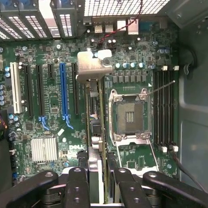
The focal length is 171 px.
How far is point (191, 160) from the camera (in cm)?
28.5
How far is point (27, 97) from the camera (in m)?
0.30
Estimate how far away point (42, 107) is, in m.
0.30
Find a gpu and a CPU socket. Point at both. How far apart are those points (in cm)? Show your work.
Gpu: at (93, 108), depth ~ 30.2 cm
CPU socket: at (129, 114), depth ~ 30.8 cm
Gap in the image plane ~ 6.6 cm
Depth gap = 30.8 - 30.2 = 0.6 cm
Distance = sqrt(gap in the image plane**2 + depth gap**2) = sqrt(6.6**2 + 0.6**2) = 6.6 cm
